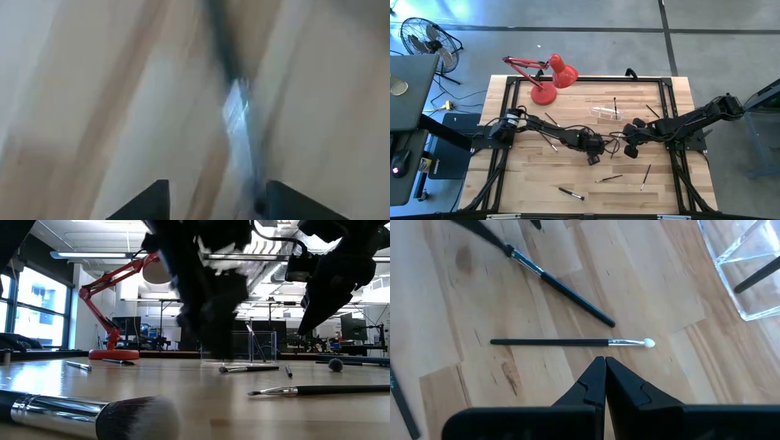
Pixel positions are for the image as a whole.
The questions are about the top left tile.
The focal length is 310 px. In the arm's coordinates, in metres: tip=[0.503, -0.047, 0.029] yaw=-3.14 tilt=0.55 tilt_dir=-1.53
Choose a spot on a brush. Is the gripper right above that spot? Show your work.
Brush: pixel (236, 124)
Where the gripper would land: (220, 198)
Gap right in the picture ≈ 0.007 m
Gap up in the picture ≈ 0.028 m
Picture right, in the arm's axes = (cos(yaw), sin(yaw)) = (cos(-3.14), sin(-3.14)) = (-1.000, -0.002)
Picture up, in the arm's axes = (-sin(yaw), cos(yaw)) = (0.002, -1.000)
Move = gap right × picture right + gap up × picture up = 0.007 × (-1.000, -0.002) + 0.028 × (0.002, -1.000) = (-0.007, -0.028) m
New position = tip + move = (0.503, -0.047) + (-0.007, -0.028) = (0.496, -0.075) m
Length of the move = √((-0.007)² + (-0.028)²) = 0.029 m
Lined up (within 0.02 m)? 0.029 ≥ 0.02, so no
